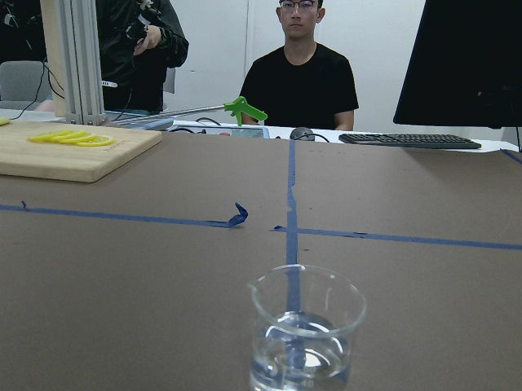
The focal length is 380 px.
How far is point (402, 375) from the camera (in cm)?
20.4
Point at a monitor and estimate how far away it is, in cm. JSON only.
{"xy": [462, 81], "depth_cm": 76.1}
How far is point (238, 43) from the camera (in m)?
2.484
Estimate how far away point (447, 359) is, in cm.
21.6
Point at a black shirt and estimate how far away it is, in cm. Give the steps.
Pixel: (298, 95)
Edge pixels: (240, 94), (354, 84)
Apparent size = √((354 − 240)² + (94 − 84)²) = 114 px
Actual size ≈ 51.2 cm
Depth = focal length × actual size / apparent size = 380 × 51.2 / 114 = 170.7 cm
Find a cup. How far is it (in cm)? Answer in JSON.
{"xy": [302, 360], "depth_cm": 21.0}
